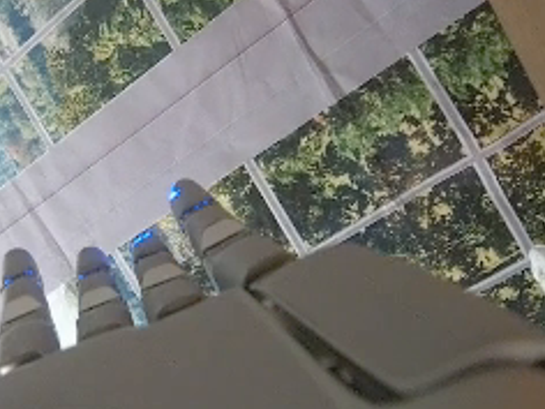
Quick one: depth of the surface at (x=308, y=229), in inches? 25.9 in
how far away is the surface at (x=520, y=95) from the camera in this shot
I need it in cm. 65.2 cm
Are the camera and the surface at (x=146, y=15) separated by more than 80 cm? No
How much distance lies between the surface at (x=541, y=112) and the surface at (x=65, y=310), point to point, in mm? 568 mm
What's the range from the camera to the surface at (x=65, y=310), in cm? 65.2 cm
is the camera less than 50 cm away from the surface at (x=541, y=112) No
